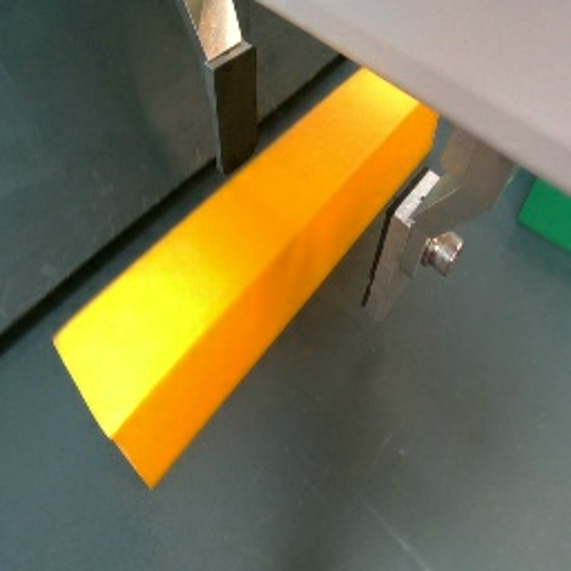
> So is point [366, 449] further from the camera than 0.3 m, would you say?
no
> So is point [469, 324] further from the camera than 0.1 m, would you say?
yes
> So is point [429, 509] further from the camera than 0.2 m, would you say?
no
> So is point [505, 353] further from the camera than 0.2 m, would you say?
no
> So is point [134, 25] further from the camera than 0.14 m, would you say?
yes
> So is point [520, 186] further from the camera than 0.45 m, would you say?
no
